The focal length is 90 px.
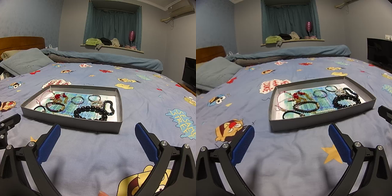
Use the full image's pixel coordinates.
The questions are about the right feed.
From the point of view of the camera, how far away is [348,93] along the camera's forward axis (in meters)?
0.282

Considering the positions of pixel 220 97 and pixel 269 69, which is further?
pixel 269 69

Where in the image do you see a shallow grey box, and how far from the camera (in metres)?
(322, 121), 0.192 metres

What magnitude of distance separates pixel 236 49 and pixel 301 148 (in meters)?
2.551

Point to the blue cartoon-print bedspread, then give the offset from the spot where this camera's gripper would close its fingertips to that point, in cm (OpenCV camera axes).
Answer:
[276,150], offset (-2.7, 5.9, 1.7)

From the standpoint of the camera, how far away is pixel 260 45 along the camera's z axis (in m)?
1.923

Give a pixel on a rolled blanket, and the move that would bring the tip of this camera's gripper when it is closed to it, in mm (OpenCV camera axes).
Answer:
[292, 52], offset (-20, -627, 966)

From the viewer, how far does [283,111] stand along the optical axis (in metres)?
0.256

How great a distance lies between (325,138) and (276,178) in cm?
11.7

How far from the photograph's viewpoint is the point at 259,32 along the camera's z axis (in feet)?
5.732

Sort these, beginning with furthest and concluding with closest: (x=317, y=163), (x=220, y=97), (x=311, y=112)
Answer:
(x=220, y=97), (x=311, y=112), (x=317, y=163)

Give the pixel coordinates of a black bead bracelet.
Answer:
[346, 101]

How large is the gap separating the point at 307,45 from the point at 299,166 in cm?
243.8

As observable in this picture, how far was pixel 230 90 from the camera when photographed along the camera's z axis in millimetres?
425

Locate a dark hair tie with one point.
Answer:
(292, 115)

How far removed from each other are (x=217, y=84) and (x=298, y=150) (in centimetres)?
70.8

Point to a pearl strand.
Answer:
(325, 111)

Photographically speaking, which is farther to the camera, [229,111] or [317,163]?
[229,111]

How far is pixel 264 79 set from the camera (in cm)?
51.9

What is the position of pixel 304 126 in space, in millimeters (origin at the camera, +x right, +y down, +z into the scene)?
(23, 62, 193)

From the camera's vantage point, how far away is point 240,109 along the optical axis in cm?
28.1

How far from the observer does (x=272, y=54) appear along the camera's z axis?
42.36 inches

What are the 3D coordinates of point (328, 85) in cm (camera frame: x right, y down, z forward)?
(13.8, -5.2, 35.6)
